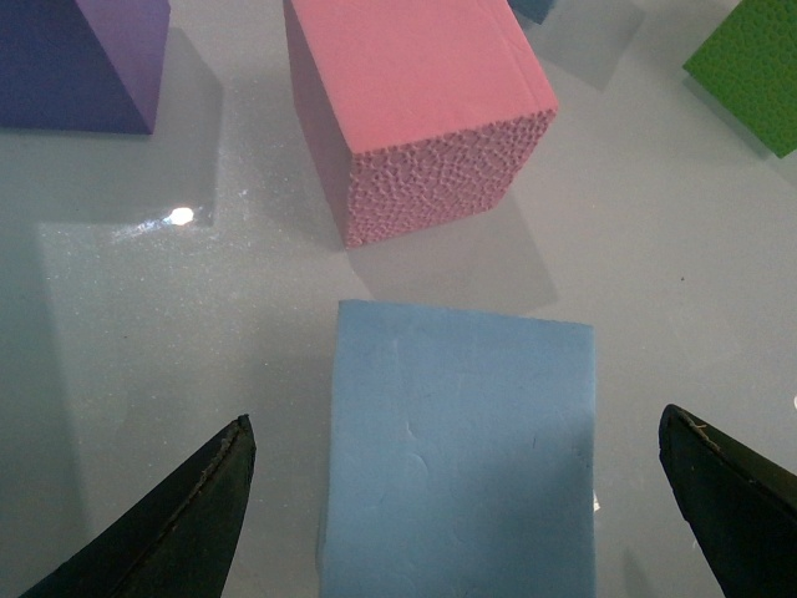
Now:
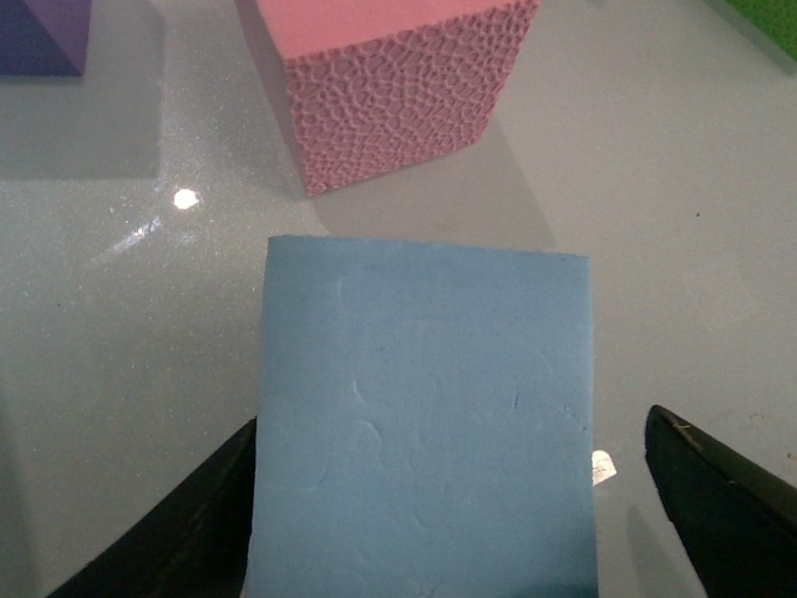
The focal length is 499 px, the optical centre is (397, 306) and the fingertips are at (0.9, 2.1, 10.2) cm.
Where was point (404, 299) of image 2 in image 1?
[447, 356]
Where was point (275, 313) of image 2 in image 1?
[342, 364]
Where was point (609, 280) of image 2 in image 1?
[605, 332]
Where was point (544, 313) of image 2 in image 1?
[558, 371]
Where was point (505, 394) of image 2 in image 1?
[526, 436]
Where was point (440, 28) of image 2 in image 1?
[477, 130]
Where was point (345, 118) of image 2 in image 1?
[390, 193]
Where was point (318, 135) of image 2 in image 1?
[365, 204]
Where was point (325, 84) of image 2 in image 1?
[381, 169]
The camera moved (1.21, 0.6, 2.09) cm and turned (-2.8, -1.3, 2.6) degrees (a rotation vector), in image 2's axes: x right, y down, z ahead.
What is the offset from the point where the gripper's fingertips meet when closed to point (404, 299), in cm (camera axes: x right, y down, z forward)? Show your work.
Same point in image 1: (447, 356)
Lens distortion: small
With the camera's turn undone = (447, 356) rotated by (2.8, 1.3, -2.6) degrees = (460, 329)
Shift in x = 460 - 404 = 56 px
Pixels from centre = 460 - 397 = 63 px
Depth = (focal length * move right - pixels from centre * move ahead) / shift = (499 * 1.21 - 63 * 2.09) / 56 = (603.79 - 131.67) / 56 = 472.12 / 56 = 8.4 cm
Right of the camera = (x - centre x) * depth / focal length = (404 - 397) * 8.4 / 499 = 0.1 cm
Down from the camera = (y - centre y) * depth / focal length = (299 - 306) * 8.4 / 499 = -0.1 cm
Offset = (right, down, depth) - fingertips = (0.1, -0.1, 8.4) - (0.9, 2.1, 10.2) = (-0.8, -2.2, -1.8) cm
Would closing now pinch that exact spot? no
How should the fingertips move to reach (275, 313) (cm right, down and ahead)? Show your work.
Same point in image 1: (342, 364)
Lens distortion: small
With the camera's turn undone = (342, 364) rotated by (2.8, 1.3, -2.6) degrees = (356, 341)
Shift in x = 356 - 275 = 81 px
Pixels from centre = 356 - 397 = -41 px
Depth = (focal length * move right - pixels from centre * move ahead) / shift = (499 * 1.21 - (-41) * 2.09) / 81 = (603.79 - (-85.69)) / 81 = 689.48 / 81 = 8.5 cm
Right of the camera = (x - centre x) * depth / focal length = (275 - 397) * 8.5 / 499 = -2.1 cm
Down from the camera = (y - centre y) * depth / focal length = (313 - 306) * 8.5 / 499 = 0.1 cm
Offset = (right, down, depth) - fingertips = (-2.1, 0.1, 8.5) - (0.9, 2.1, 10.2) = (-3.0, -2.0, -1.7) cm
Would closing now pinch that exact spot? no
